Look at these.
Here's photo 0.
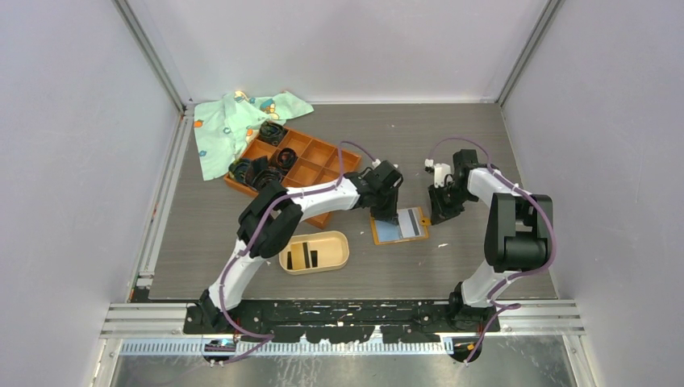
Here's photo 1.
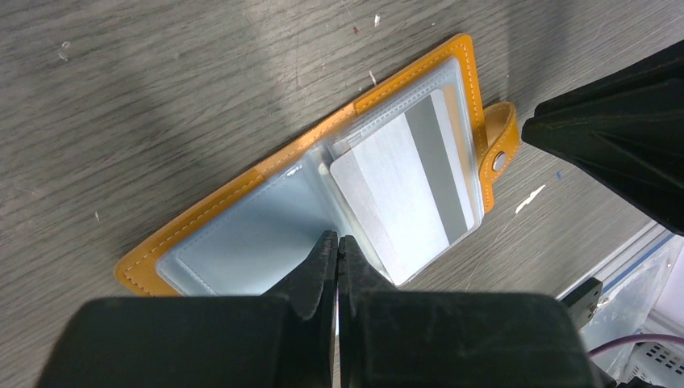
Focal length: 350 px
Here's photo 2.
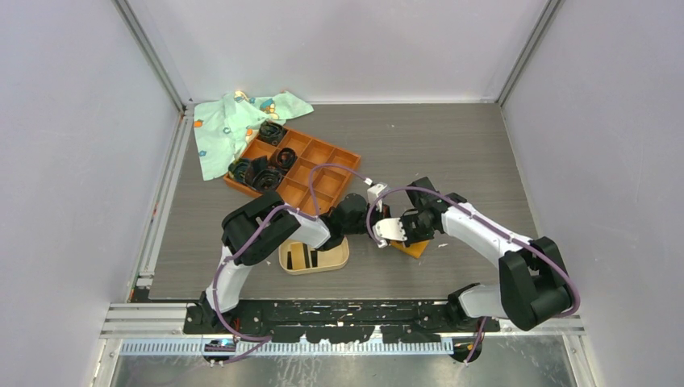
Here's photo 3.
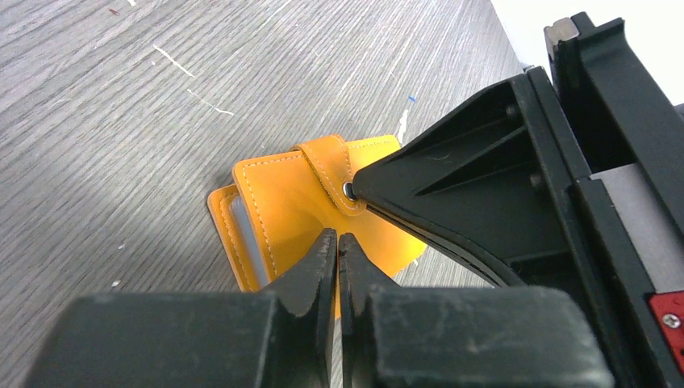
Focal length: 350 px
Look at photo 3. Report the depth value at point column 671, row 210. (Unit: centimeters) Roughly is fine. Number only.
7
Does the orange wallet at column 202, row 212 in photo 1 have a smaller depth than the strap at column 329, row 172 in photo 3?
Yes
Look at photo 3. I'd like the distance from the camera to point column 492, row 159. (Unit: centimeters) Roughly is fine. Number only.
12
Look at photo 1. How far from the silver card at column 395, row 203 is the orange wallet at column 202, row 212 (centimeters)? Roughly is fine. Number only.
8
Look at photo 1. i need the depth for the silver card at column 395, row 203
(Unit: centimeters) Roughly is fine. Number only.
15
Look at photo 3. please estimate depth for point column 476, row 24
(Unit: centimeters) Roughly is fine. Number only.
37
